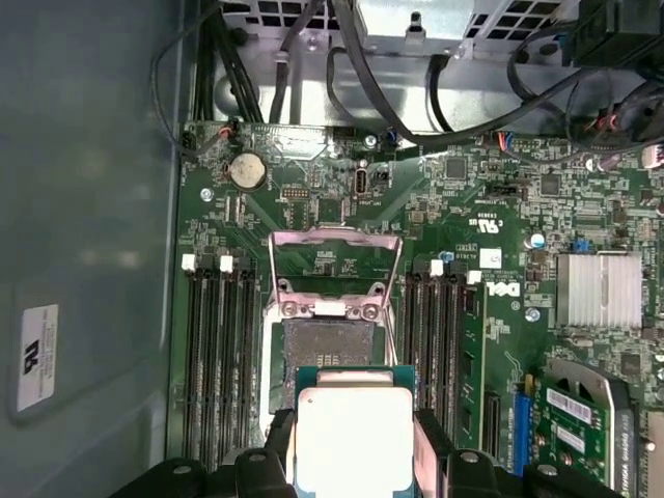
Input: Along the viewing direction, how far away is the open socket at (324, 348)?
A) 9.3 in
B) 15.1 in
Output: A) 9.3 in
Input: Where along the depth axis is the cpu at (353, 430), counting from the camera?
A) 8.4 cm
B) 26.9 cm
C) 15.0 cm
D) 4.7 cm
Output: C) 15.0 cm
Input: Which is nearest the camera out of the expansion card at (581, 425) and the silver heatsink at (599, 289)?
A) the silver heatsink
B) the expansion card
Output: B) the expansion card
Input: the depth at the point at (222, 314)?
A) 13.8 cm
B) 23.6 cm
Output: B) 23.6 cm
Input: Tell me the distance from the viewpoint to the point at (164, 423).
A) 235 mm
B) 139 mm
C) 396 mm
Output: A) 235 mm
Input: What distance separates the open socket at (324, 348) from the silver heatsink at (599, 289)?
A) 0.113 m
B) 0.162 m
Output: B) 0.162 m
